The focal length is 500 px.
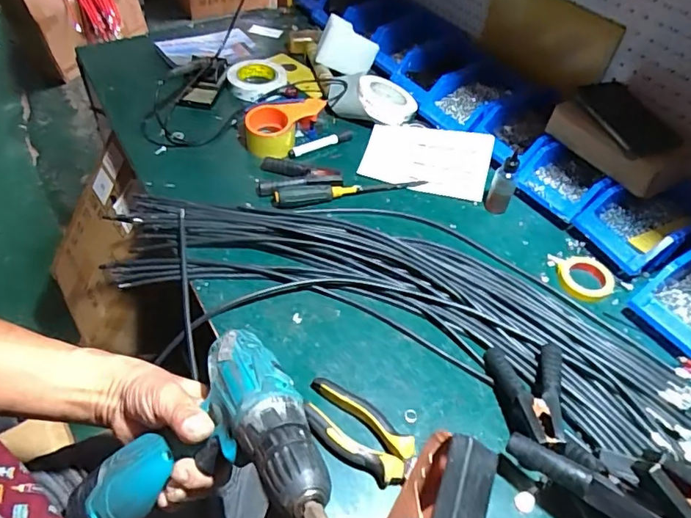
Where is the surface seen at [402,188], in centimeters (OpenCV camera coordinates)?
(9.4, -11.7, 83.2)

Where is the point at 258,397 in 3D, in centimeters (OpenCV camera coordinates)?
(-6.1, 9.6, 34.5)

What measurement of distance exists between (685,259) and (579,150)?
0.22 meters

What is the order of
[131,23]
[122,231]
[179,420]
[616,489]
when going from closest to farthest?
[179,420] → [616,489] → [122,231] → [131,23]

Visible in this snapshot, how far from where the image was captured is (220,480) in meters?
0.38

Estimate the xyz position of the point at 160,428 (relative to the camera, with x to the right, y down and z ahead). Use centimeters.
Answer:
(-14.7, 13.5, 38.8)

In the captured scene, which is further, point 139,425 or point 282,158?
point 282,158

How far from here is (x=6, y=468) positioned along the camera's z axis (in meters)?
0.33

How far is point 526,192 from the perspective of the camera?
819 millimetres

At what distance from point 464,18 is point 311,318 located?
0.80 metres

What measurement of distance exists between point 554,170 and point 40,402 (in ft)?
2.59

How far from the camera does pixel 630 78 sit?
0.82 metres

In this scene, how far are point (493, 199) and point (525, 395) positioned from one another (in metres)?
0.36

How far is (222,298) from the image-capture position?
651mm

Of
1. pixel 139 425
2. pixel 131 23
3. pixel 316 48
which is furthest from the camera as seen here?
pixel 131 23

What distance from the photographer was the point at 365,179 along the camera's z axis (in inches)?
33.00

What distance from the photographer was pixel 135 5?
2139 millimetres

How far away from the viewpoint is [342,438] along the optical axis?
53.1 cm

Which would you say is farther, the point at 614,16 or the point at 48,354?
the point at 614,16

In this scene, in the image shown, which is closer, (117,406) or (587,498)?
(117,406)

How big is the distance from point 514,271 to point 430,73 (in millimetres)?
454

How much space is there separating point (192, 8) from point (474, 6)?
153.0 centimetres

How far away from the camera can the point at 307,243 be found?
0.71m
